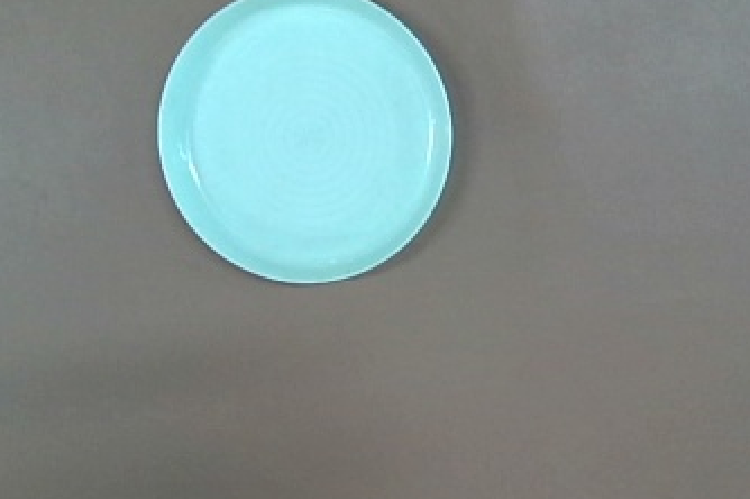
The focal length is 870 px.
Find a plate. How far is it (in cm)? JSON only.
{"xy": [304, 120], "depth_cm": 55.4}
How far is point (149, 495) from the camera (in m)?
0.591
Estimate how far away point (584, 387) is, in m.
0.575
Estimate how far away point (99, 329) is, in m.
0.577
